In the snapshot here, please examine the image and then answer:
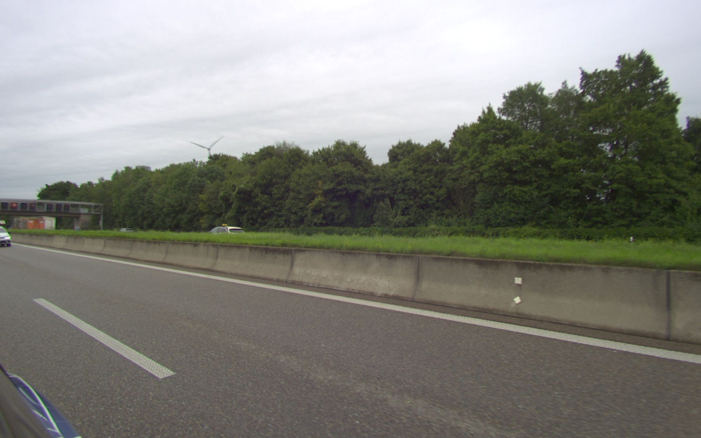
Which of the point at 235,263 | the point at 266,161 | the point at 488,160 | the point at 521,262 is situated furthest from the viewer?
the point at 266,161

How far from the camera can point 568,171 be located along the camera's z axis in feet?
107

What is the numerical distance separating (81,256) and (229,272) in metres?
12.4

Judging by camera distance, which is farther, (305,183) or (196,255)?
(305,183)

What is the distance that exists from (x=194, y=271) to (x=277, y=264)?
3.84m

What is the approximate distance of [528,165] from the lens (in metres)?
33.8

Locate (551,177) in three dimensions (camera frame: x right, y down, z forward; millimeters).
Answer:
(18046, -3616, 34323)

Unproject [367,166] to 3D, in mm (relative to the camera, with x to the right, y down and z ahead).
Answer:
(2479, -7675, 56287)

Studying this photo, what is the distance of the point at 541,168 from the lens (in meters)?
34.1

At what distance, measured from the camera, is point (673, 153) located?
95.1 ft

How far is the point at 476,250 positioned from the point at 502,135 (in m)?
33.6

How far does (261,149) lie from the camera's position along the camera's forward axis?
75895mm

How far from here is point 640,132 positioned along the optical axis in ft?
95.7

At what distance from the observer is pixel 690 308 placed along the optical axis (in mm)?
4549

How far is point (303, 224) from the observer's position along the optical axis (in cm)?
5482

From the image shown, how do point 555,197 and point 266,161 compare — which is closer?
point 555,197

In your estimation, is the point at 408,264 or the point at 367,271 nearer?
the point at 408,264

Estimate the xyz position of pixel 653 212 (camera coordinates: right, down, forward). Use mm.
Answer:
(22962, -453, 29157)

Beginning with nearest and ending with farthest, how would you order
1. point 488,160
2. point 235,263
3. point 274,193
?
point 235,263
point 488,160
point 274,193

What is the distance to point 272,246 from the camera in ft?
32.7

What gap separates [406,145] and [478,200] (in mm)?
15592

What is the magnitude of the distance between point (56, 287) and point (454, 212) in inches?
1533

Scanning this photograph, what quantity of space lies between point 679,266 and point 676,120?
35.6 metres
